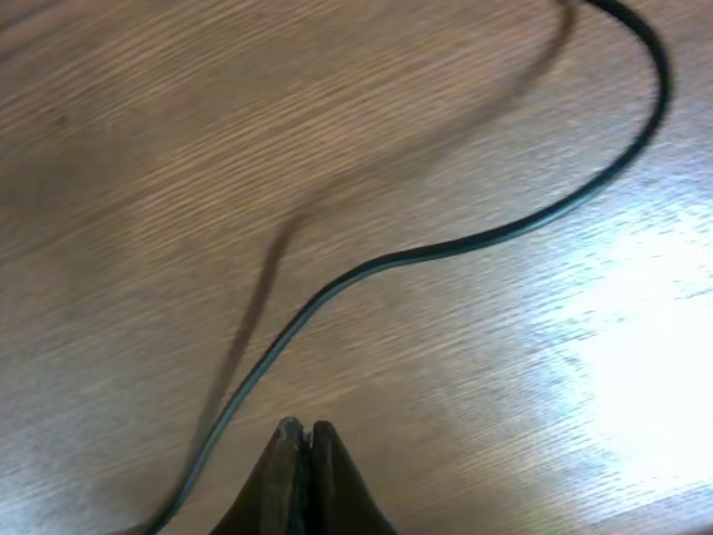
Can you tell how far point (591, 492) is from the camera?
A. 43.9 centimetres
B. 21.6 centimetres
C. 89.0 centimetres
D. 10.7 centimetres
B. 21.6 centimetres
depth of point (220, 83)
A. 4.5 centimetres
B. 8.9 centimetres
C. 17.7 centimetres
C. 17.7 centimetres
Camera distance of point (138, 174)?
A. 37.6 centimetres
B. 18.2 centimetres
B. 18.2 centimetres
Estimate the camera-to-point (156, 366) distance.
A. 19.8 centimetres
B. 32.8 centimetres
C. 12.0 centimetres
A. 19.8 centimetres
